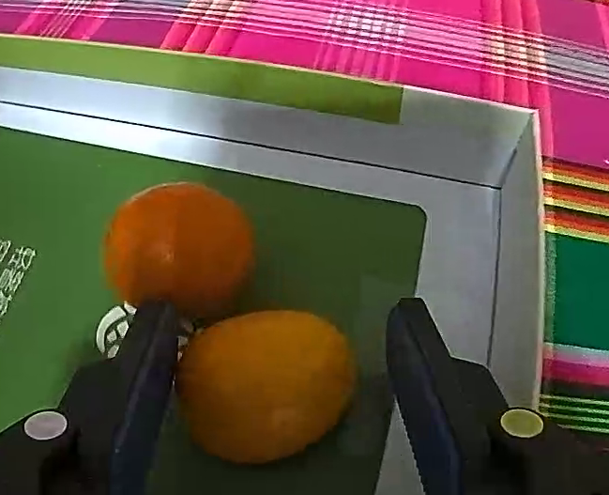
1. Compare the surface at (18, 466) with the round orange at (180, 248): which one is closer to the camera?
The surface at (18, 466)
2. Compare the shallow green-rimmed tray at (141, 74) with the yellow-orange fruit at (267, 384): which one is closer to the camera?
The yellow-orange fruit
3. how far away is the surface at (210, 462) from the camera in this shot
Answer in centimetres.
13.5 cm
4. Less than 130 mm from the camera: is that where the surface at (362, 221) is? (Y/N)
N
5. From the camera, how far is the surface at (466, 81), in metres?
0.207 m
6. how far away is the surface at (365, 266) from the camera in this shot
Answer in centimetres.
16.3 cm
